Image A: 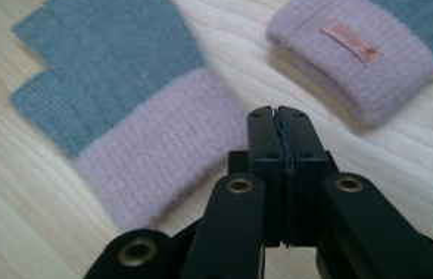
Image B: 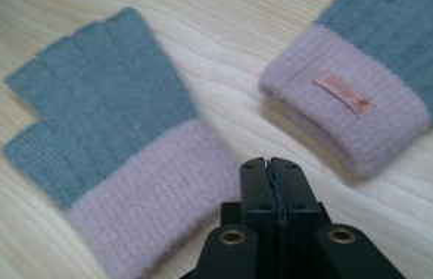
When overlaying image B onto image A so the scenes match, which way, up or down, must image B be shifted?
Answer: up
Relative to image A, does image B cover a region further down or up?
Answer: up
